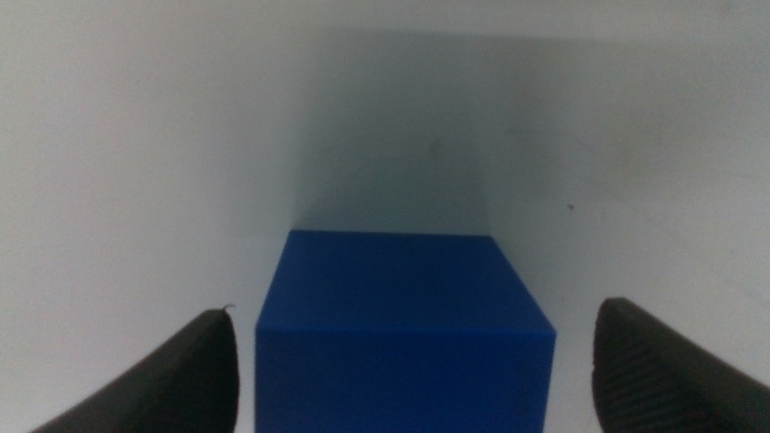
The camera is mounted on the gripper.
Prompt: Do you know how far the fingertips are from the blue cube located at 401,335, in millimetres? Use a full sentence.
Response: Distance from the claw tips to the blue cube located at 401,335 is estimated at 15 millimetres.

